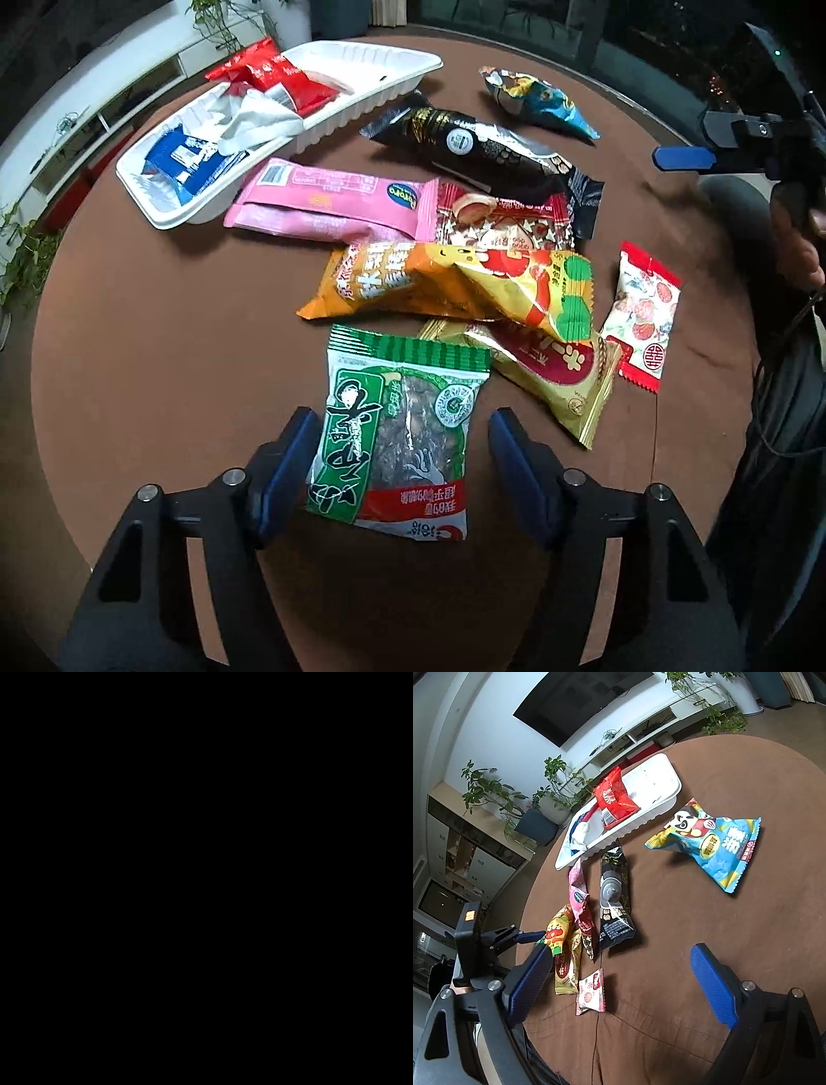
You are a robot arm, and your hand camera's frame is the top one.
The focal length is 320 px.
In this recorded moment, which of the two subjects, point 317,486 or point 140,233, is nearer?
point 317,486

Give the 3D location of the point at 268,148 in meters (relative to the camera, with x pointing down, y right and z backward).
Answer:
(-0.114, -0.083, -0.162)

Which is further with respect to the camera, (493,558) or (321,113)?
(321,113)

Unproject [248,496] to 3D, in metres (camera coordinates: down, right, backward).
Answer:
(0.041, -0.039, -0.068)

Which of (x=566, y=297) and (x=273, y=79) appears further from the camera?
(x=273, y=79)

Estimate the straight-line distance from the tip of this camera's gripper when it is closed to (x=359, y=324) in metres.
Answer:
0.045

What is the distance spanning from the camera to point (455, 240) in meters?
0.144

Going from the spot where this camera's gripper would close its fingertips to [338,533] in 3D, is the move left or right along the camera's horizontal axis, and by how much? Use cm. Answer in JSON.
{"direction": "left", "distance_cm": 2.7}

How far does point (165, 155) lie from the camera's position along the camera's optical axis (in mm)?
170

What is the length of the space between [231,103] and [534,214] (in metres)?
0.274

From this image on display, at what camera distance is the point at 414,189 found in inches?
6.01

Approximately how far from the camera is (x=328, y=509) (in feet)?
0.368

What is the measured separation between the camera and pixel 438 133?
0.159m

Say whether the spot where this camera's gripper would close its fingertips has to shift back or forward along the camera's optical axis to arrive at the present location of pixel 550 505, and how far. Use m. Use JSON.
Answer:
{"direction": "back", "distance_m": 0.065}

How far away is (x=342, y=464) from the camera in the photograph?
0.375ft

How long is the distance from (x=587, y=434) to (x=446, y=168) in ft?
0.541

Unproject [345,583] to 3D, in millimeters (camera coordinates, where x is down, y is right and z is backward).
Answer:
(108, -25, -106)

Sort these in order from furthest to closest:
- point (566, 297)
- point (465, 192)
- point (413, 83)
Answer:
1. point (413, 83)
2. point (465, 192)
3. point (566, 297)

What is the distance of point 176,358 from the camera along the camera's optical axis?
155 millimetres

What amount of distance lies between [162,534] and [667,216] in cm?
34.9

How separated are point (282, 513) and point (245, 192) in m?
0.172

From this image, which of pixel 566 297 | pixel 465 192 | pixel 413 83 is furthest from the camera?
pixel 413 83

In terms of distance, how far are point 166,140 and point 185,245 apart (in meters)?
0.104

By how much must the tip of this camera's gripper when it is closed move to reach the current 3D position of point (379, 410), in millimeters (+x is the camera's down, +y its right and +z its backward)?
(-6, -8, 12)

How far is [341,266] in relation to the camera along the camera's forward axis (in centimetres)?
13.6

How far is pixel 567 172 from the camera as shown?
14.9cm

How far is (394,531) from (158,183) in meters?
0.295
